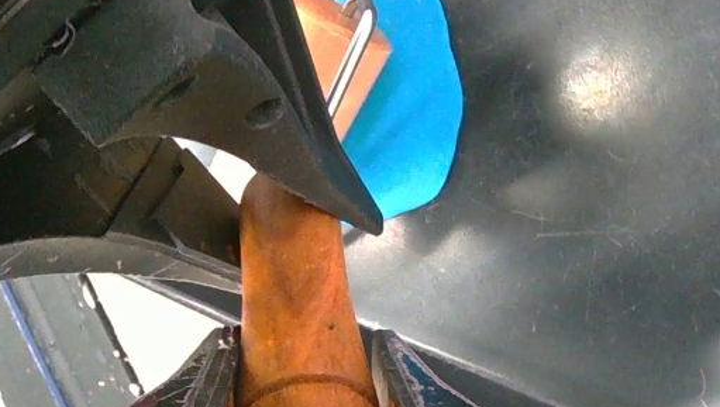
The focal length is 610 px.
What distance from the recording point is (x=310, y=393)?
0.352 ft

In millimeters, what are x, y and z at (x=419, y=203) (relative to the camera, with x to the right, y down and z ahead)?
(22, 0, 239)

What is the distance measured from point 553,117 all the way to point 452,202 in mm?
46

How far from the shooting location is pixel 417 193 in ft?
0.784

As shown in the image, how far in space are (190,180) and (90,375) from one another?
220 millimetres

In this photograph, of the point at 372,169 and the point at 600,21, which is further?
the point at 372,169

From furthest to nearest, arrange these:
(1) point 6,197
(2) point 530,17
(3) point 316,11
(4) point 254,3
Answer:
(2) point 530,17 → (3) point 316,11 → (4) point 254,3 → (1) point 6,197

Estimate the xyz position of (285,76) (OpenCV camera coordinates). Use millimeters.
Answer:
(-18, -30, 149)

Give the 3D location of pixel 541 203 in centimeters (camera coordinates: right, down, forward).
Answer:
(6.4, 0.0, 21.9)

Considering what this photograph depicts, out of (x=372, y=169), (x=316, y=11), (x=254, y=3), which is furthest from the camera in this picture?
(x=372, y=169)

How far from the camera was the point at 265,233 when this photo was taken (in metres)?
0.155

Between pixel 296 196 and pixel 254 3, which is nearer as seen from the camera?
pixel 254 3

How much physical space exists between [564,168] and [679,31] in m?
0.053

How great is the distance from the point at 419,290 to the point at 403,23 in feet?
0.337

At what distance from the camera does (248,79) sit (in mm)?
105

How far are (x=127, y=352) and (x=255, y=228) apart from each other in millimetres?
206

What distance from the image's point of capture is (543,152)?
0.714 ft

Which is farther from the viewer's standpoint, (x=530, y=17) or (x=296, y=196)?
(x=530, y=17)

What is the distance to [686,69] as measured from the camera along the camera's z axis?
197 mm

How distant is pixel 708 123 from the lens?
195 millimetres

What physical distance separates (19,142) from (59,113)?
0.018m

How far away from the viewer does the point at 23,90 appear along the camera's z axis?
0.093 meters

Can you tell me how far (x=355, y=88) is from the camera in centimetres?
21.5
